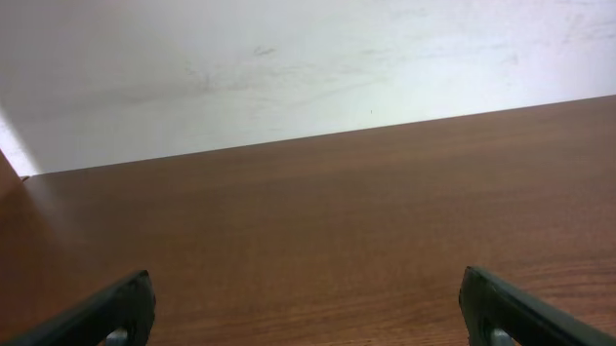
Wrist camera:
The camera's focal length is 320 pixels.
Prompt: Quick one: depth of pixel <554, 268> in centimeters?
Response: approximately 28.9cm

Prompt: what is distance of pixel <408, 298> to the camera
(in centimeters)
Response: approximately 28.3cm

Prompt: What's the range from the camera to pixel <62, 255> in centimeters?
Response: approximately 40.3cm

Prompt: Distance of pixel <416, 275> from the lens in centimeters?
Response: approximately 30.5cm

